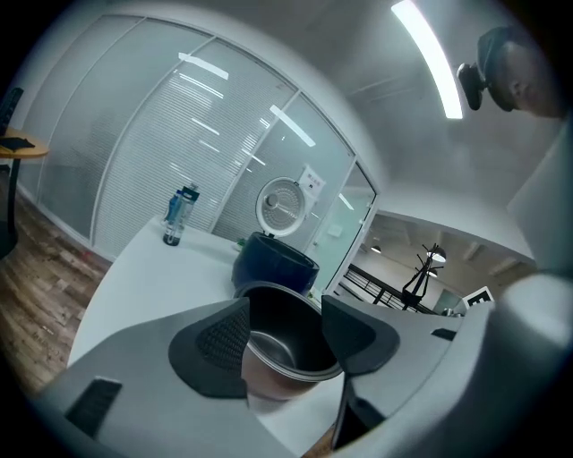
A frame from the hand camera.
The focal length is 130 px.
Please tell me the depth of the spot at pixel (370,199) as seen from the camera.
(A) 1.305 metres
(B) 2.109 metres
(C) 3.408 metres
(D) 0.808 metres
(B)
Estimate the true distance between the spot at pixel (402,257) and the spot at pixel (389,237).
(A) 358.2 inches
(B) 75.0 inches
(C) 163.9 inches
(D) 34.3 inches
(D)
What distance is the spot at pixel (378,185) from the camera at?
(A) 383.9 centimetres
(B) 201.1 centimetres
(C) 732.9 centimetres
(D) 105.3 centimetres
(B)
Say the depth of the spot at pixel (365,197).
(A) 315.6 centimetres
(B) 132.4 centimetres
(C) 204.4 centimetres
(C)
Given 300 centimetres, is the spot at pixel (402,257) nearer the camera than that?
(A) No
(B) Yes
(A)
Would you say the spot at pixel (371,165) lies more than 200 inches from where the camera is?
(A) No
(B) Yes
(A)
